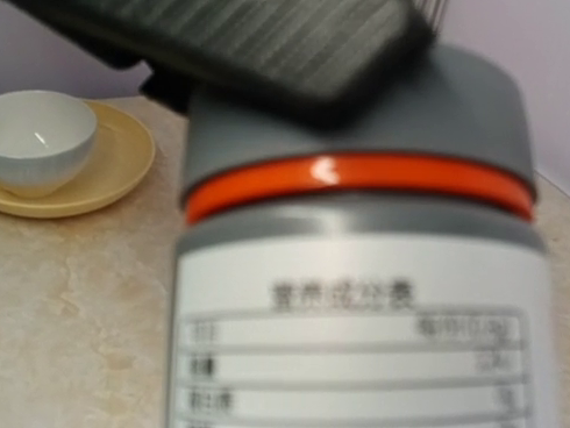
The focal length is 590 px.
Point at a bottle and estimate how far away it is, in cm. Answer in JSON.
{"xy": [361, 287], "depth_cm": 5.4}
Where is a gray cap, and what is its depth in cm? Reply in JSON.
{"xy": [456, 107], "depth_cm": 6.4}
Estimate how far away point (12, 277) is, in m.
0.417
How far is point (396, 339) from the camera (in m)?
0.053
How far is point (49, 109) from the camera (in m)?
0.522
